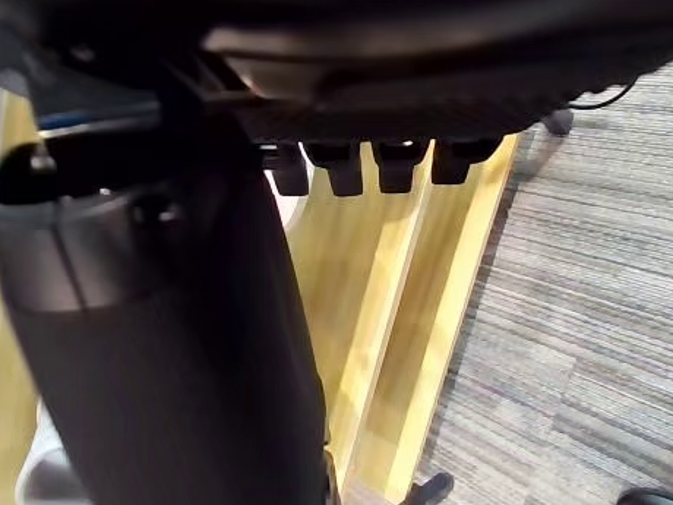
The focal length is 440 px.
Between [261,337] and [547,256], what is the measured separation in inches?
22.74

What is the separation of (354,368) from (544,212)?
1.118 ft

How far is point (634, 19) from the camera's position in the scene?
0.144 feet

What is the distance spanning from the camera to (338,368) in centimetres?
40.6

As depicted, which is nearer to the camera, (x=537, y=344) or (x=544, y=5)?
(x=544, y=5)

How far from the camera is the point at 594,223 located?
1.735ft

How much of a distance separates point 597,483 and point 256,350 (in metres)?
0.622

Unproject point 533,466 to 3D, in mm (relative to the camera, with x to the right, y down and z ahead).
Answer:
(255, 276, 557)

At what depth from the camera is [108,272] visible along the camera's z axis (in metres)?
0.044

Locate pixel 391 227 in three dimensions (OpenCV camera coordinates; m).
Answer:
(0.049, -0.021, 0.380)

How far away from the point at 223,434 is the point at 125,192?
0.098ft

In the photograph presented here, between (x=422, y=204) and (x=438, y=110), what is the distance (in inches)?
12.54

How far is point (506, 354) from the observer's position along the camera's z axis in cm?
58.2

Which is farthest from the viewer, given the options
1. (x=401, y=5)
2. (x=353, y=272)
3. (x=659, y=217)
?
(x=659, y=217)

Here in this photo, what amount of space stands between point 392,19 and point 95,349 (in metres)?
0.045

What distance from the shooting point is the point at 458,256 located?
0.535 m

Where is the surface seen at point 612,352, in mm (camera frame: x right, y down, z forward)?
(329, 119, 512)

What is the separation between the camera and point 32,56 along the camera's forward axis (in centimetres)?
4.7

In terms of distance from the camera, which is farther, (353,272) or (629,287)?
(629,287)

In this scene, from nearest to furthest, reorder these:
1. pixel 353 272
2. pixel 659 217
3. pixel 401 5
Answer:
pixel 401 5 → pixel 353 272 → pixel 659 217

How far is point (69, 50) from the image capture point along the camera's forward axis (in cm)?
4.6

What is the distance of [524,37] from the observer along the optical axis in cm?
4.5

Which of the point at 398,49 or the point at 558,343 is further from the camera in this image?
the point at 558,343
